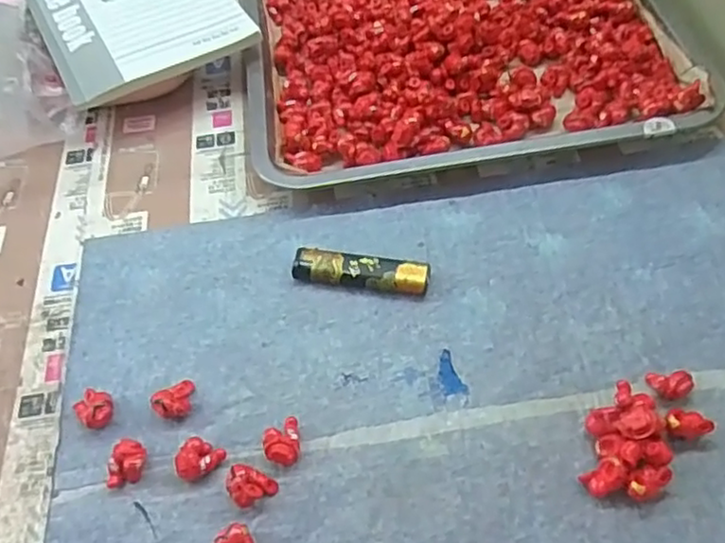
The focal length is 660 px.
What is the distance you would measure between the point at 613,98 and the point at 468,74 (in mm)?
99

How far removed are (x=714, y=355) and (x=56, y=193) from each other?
421 mm

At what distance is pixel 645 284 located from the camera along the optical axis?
0.377m

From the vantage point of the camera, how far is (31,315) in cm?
39.7

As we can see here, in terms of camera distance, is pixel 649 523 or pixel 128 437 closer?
pixel 649 523

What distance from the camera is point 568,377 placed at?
1.142 feet

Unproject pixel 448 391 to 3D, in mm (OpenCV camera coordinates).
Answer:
(45, 63, 349)

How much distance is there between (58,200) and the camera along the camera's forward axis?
0.448 meters

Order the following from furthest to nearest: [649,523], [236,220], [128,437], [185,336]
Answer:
[236,220], [185,336], [128,437], [649,523]

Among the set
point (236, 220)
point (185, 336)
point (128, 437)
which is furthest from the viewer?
point (236, 220)

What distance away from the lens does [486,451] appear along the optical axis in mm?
329

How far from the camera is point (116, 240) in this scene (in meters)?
0.424

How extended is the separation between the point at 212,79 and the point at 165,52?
48 mm

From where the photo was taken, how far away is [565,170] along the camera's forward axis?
16.87 inches

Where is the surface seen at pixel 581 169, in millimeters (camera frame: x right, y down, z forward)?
(142, -66, 428)

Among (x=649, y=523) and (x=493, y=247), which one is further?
(x=493, y=247)

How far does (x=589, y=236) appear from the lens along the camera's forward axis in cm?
39.8

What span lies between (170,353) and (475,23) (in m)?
0.319

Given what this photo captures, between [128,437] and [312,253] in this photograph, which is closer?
[128,437]

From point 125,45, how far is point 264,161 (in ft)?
0.476

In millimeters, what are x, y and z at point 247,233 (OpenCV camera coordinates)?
(-73, -24, 418)

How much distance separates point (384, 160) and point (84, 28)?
25.0 centimetres

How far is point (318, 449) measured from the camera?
1.107 feet
